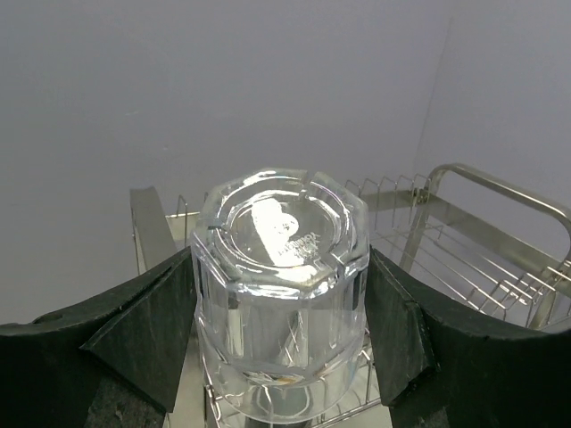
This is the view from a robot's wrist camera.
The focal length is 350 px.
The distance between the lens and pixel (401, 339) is 9cm.
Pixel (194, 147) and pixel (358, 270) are 34cm apart.
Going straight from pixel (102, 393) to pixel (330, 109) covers 45cm.
